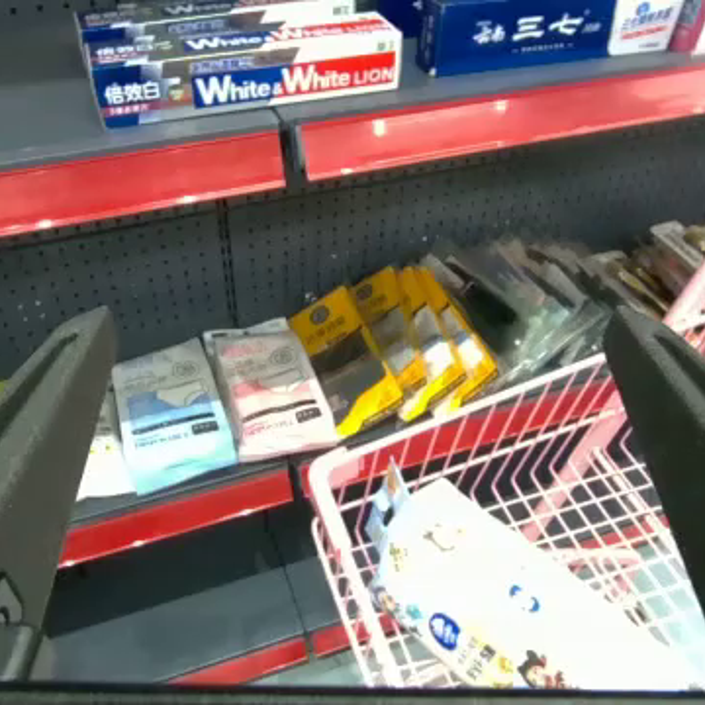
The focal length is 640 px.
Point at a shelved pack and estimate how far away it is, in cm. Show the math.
Location: (173, 77)
Endpoints: (92, 87), (397, 53)
Size in pixels = √((397 − 92)² + (87 − 53)²) = 307 px
Real size ≈ 22.2 cm
Depth = focal length × real size / size in pixels = 640 × 22.2 / 307 = 46.3 cm
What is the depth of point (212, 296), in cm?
87.2
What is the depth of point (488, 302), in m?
0.864
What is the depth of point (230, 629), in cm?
100.5
